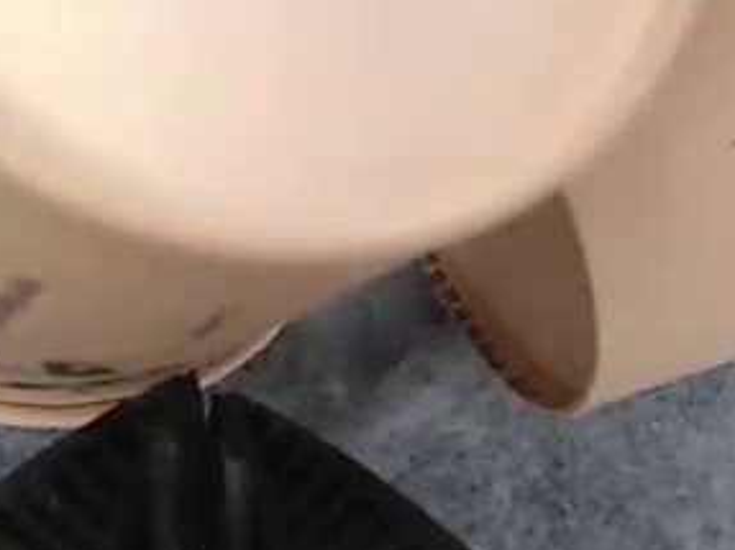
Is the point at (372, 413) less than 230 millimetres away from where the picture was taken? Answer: Yes
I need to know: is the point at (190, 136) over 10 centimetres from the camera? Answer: No
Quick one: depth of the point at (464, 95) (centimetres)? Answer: 6.8
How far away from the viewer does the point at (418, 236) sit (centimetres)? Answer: 6.7
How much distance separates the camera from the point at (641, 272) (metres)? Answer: 0.111
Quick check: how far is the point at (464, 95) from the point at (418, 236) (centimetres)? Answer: 0.9
